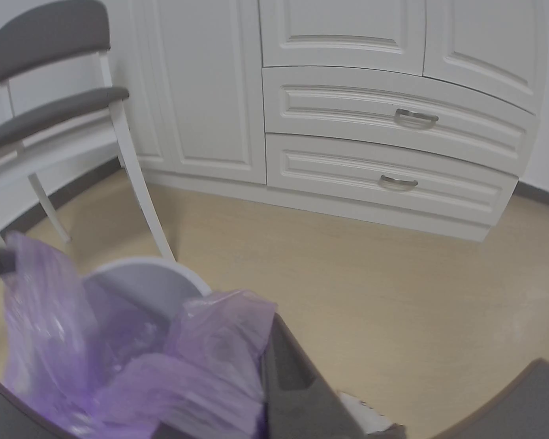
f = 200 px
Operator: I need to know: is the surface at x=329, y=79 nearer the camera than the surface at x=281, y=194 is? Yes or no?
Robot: yes
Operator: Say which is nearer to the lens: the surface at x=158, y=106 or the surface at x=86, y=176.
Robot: surface at x=158, y=106
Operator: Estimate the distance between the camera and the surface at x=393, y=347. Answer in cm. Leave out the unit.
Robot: 34.4
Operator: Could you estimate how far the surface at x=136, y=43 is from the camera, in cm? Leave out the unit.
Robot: 45.9
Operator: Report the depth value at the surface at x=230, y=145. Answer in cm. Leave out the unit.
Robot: 62.5
